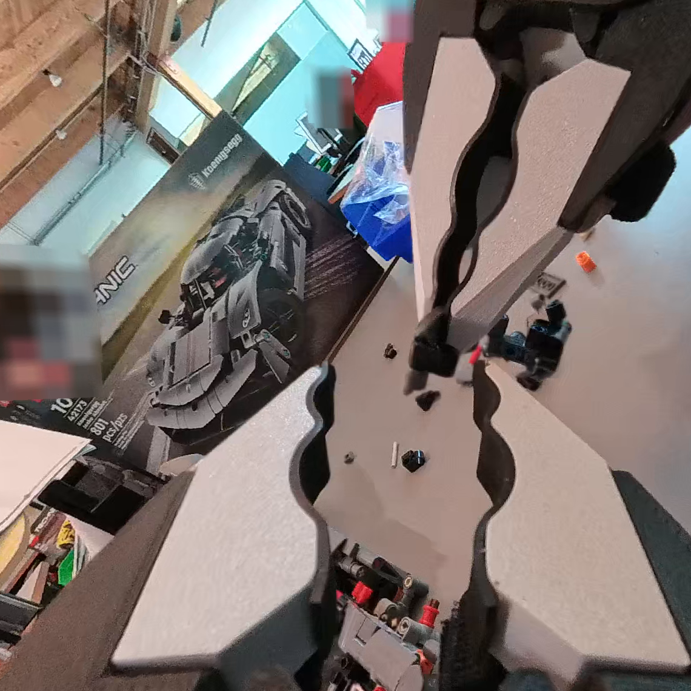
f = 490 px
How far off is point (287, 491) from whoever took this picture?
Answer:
approx. 0.086m
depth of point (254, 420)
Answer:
approx. 0.108m
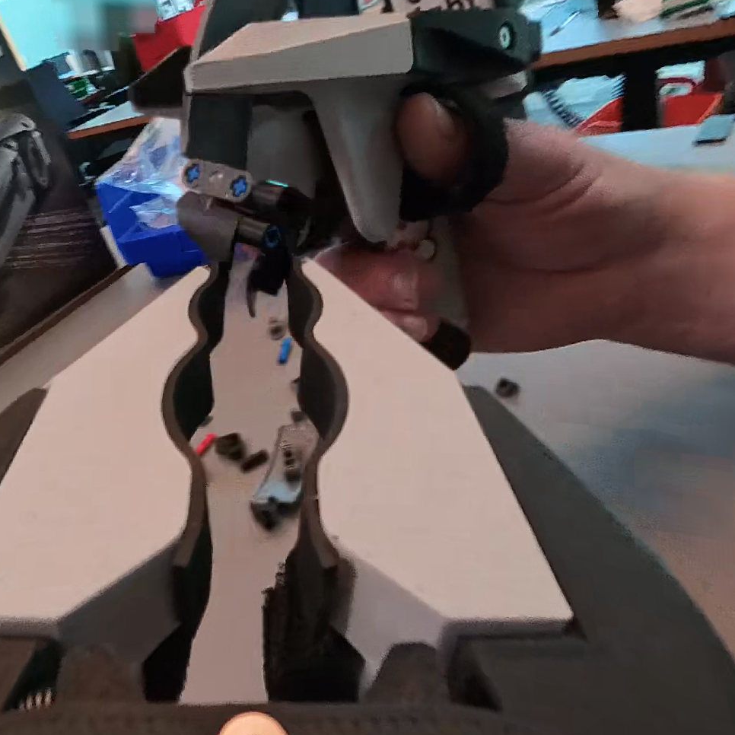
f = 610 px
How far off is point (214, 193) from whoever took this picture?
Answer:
approx. 0.134m
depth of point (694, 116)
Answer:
approx. 2.071m
